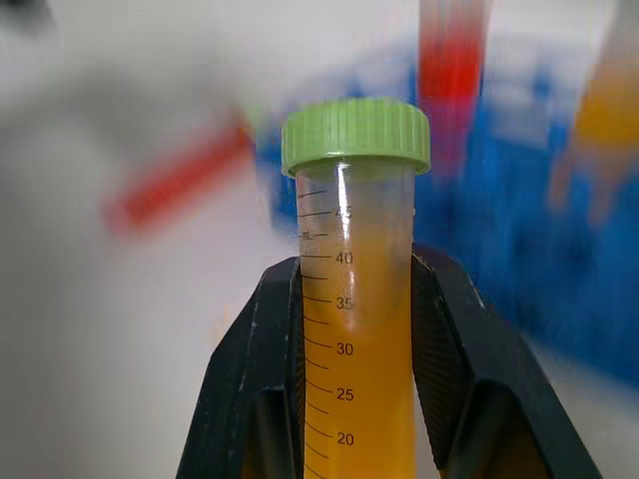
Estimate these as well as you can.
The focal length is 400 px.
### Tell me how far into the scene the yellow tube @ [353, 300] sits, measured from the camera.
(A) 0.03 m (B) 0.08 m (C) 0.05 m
B

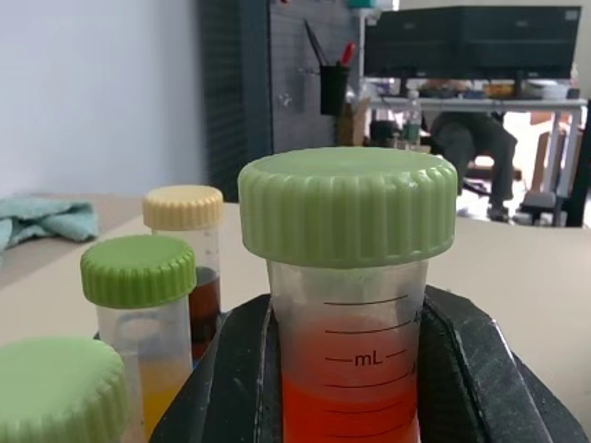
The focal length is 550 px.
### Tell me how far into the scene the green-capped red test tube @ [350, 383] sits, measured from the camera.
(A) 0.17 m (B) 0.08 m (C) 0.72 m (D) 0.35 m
B

